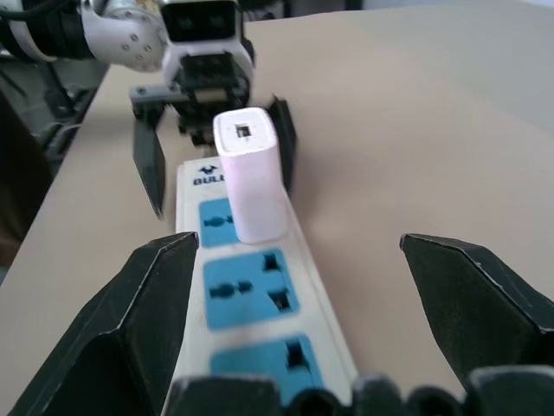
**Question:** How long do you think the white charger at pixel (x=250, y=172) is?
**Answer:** Estimated 0.062 m.

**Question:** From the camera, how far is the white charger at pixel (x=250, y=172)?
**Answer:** 0.141 m from the camera.

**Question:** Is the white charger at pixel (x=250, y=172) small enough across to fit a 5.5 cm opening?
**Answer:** Yes.

